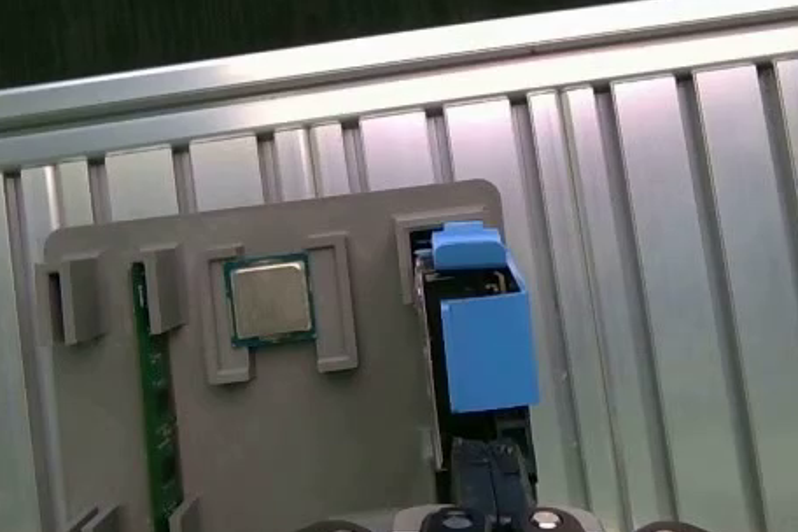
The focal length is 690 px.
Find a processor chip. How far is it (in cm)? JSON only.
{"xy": [268, 287], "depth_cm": 29.5}
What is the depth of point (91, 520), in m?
0.285
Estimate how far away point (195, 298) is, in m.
0.305
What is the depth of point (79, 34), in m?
1.133
